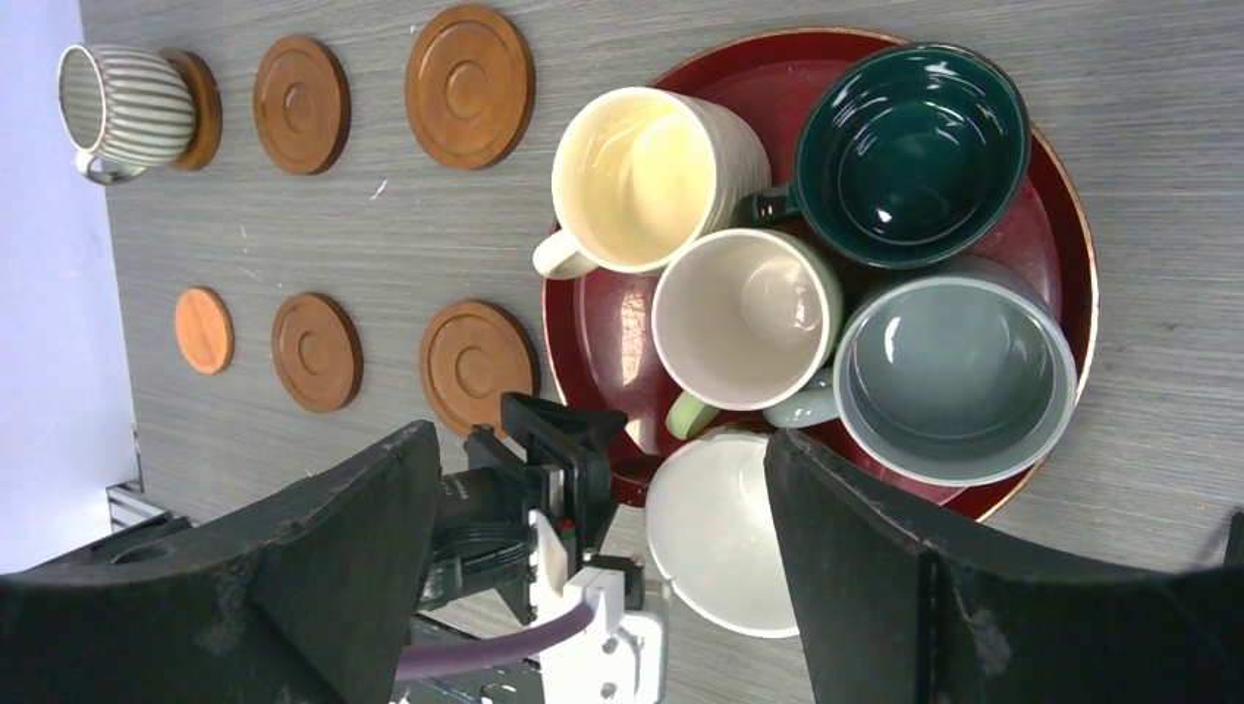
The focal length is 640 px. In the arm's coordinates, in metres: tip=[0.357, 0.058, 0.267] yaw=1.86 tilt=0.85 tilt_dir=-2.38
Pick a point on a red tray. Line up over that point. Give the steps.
Red tray: at (766, 74)
Where the gripper would land: (784, 347)
Gap right in the image ≈ -0.025 m
Gap up in the image ≈ 0.149 m
Image right, in the arm's axes = (cos(yaw), sin(yaw)) = (cos(1.86), sin(1.86)) = (-0.285, 0.958)
Image up, in the arm's axes = (-sin(yaw), cos(yaw)) = (-0.958, -0.285)
Move = gap right · image right + gap up · image up = -0.025 · (-0.285, 0.958) + 0.149 · (-0.958, -0.285) = (-0.136, -0.066) m
Goal = tip + move = (0.357, 0.058) + (-0.136, -0.066) = (0.221, -0.008) m
Length of the move = √((-0.136)² + (-0.066)²) = 0.151 m
Lined up to begin with (within 0.02 m)? 0.151 ≥ 0.02, so no
